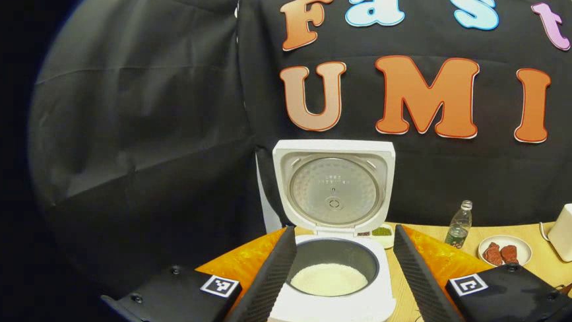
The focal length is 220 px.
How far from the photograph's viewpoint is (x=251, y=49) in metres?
0.98

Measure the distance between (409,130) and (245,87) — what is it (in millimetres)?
854

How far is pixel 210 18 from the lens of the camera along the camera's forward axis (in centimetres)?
81.6

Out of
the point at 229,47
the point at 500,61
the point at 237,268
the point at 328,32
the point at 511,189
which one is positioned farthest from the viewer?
the point at 229,47

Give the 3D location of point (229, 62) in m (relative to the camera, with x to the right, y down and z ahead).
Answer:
(-0.326, -0.563, 0.972)

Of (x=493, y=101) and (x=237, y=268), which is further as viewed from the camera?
(x=493, y=101)

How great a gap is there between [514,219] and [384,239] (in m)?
0.54

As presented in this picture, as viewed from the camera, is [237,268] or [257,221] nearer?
[237,268]

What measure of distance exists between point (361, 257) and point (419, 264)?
1.327ft

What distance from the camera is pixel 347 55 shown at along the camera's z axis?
2.238 ft

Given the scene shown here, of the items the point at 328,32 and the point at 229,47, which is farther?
the point at 229,47

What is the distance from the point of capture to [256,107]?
3.546 feet

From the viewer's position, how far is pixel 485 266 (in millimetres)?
57

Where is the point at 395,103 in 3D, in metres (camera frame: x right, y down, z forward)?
(0.365, -0.224, 0.619)

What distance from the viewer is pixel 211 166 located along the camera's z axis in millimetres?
907

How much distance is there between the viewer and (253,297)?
0.243ft

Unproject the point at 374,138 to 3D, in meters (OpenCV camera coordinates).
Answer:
(0.321, -0.094, 0.716)

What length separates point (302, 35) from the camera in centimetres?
78.1

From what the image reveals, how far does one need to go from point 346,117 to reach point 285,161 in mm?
447

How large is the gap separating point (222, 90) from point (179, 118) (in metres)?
0.29

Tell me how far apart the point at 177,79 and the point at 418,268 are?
93.6 cm

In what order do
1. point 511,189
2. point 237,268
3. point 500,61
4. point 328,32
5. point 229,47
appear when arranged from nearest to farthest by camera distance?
point 237,268
point 500,61
point 511,189
point 328,32
point 229,47

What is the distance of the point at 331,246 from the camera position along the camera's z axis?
46.6 cm
